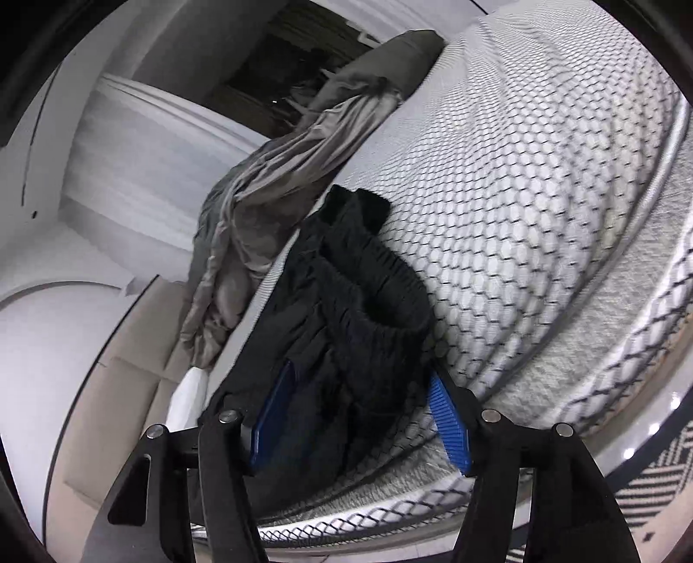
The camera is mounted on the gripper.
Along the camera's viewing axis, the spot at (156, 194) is 158cm out.
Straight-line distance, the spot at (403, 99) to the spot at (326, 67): 332cm.
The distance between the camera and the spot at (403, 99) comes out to 56cm.
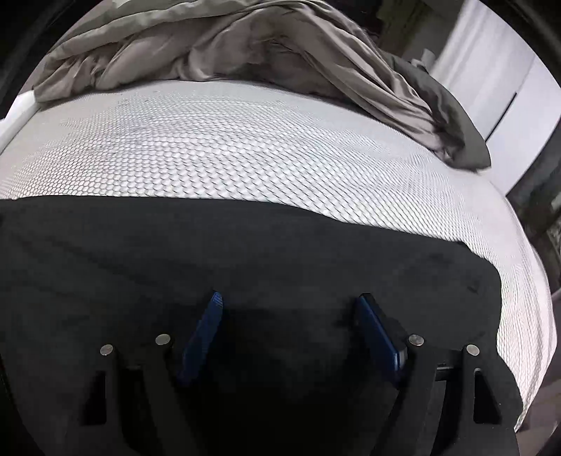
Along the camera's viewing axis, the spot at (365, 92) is 43cm out.
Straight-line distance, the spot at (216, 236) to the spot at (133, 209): 7cm.
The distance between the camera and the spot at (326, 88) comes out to 46cm.
